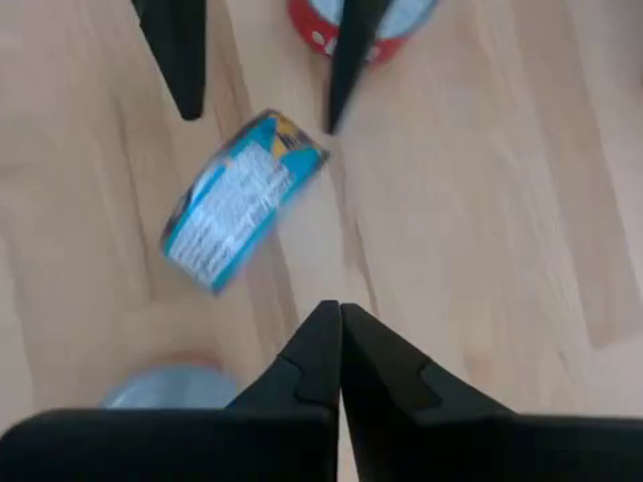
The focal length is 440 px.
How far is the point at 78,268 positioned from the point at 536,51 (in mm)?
317

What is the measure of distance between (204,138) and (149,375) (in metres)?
0.128

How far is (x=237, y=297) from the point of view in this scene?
23.8 cm

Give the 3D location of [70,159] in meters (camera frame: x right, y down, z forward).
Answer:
(-0.133, -0.043, 0.222)

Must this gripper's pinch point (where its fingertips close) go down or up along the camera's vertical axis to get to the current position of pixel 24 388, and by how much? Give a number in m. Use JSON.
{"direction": "down", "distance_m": 0.055}

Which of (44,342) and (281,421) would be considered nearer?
(281,421)

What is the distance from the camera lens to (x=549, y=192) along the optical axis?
0.293 metres

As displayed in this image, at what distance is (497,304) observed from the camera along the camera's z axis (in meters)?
0.278

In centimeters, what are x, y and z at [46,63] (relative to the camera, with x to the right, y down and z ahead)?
(-14.6, -9.4, 22.2)

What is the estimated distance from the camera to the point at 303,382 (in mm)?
65

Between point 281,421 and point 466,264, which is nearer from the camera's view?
point 281,421

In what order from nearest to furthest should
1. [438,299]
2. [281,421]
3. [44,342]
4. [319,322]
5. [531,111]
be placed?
[281,421]
[319,322]
[44,342]
[438,299]
[531,111]

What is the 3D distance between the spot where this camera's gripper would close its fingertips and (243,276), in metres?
0.139

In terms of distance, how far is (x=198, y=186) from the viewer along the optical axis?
0.509 feet

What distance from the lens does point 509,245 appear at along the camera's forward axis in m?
0.283

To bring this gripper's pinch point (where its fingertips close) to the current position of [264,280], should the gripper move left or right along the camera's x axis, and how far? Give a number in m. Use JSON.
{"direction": "left", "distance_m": 0.038}

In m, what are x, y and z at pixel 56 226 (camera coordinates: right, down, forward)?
(-0.137, -0.007, 0.218)

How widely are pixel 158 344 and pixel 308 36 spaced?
19.1 cm

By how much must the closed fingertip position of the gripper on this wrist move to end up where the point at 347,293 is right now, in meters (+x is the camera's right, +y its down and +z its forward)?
(0.009, 0.012, 0.144)

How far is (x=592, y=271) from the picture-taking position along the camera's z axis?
0.297 m

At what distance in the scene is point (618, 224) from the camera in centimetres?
30.5

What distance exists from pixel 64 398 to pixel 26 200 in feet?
0.340

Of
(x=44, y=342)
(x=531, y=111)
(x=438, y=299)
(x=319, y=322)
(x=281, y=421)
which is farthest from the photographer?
(x=531, y=111)

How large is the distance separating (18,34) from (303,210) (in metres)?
0.178

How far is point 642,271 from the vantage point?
307mm

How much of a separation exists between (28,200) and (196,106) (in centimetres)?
11.9

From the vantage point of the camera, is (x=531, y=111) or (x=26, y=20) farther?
(x=531, y=111)
